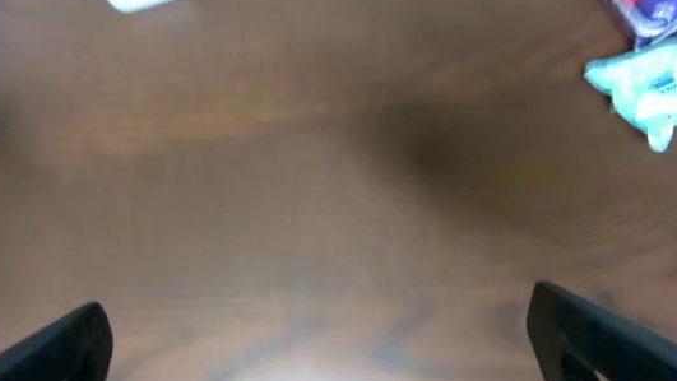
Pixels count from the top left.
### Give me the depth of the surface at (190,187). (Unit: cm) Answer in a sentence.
Its depth is about 38.9 cm.

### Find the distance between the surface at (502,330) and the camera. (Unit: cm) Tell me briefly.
Roughly 33.0 cm from the viewpoint.

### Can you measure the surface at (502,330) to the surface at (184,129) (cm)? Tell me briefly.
Close to 33.8 cm.

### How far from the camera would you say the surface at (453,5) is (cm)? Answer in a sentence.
It's about 41.2 cm away.

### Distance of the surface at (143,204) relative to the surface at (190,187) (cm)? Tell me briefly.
About 5.0 cm.

